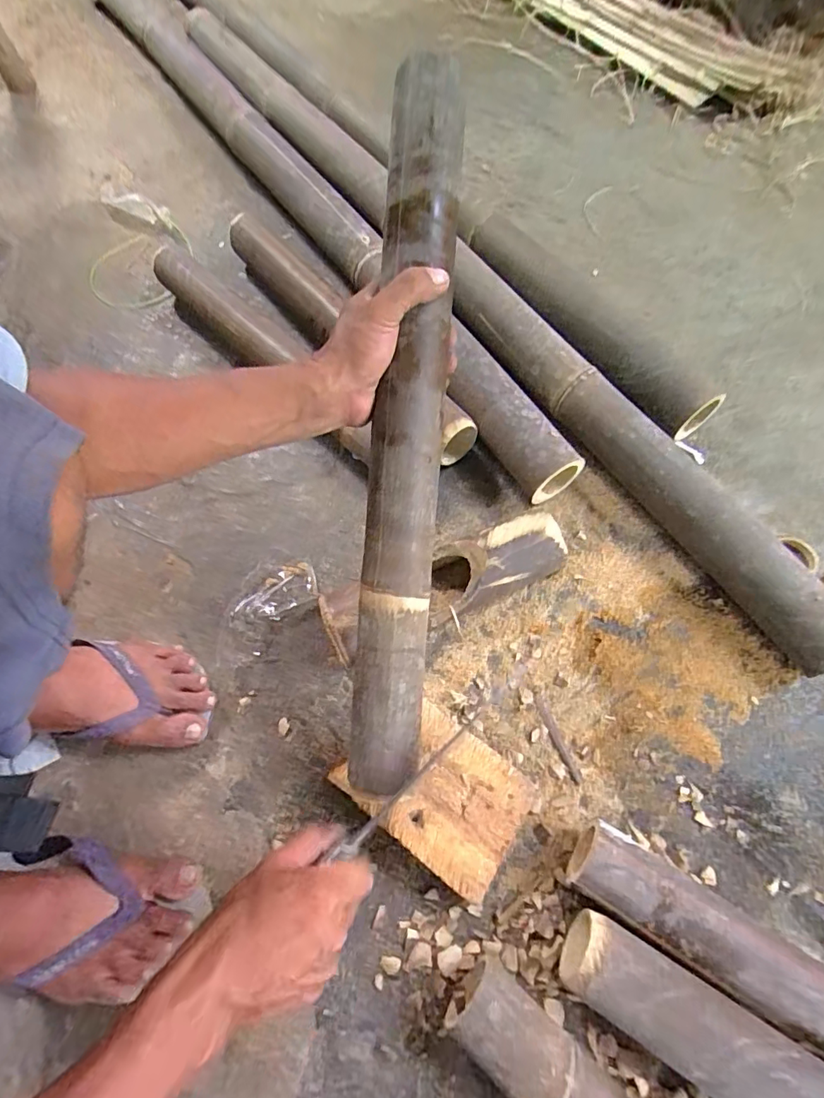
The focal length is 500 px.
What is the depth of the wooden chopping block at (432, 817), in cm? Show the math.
Edges: (332, 767), (484, 900)
Actual span ≈ 19.5 cm
Apparent span = sqrt((484 - 332)^2 + (900 - 767)^2) = 202 px
Distance = focal length * actual span / apparent span = 500 * 19.5 / 202 = 48.3 cm
